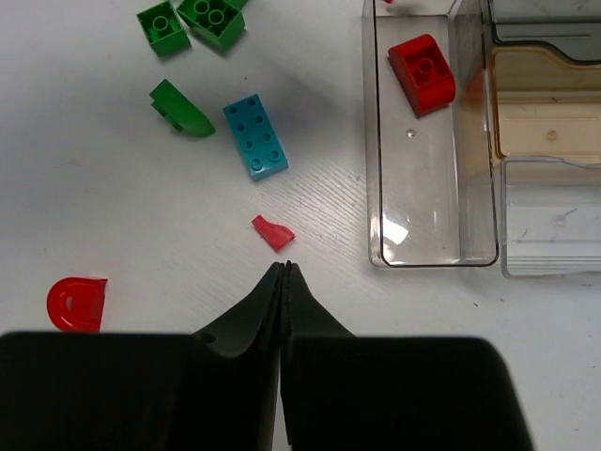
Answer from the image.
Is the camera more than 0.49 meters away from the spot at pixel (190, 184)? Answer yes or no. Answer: No
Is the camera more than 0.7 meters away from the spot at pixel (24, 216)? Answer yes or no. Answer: No
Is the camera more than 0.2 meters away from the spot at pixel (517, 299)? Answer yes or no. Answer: Yes
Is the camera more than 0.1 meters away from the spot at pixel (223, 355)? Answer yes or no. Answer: No
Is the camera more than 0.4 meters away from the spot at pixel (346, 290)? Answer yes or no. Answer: No
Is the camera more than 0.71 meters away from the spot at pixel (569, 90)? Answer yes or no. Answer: No
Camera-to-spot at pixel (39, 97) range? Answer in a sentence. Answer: From the viewpoint of this photo, the spot at pixel (39, 97) is 0.327 meters away.
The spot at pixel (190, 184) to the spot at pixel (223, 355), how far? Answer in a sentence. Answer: The Euclidean distance from the spot at pixel (190, 184) to the spot at pixel (223, 355) measures 0.290 meters.
